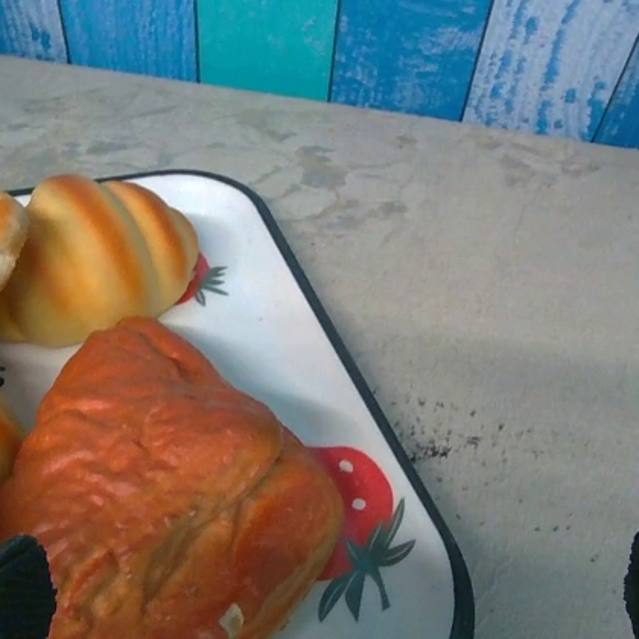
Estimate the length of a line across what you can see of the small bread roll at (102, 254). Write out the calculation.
Real size ≈ 7.0 cm
Edges: (60, 346), (135, 184)
Apparent size = √((135 − 60)² + (346 − 184)²) = 179 px
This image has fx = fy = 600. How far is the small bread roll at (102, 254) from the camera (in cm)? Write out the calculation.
Distance = focal length × real size / apparent size = 600 × 7.0 / 179 = 23.5 cm
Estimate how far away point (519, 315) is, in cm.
27.8
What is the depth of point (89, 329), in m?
0.223
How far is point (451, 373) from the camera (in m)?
0.249
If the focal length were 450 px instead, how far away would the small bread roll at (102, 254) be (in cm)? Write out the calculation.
Distance = focal length × real size / apparent size = 450 × 7.0 / 179 = 17.6 cm
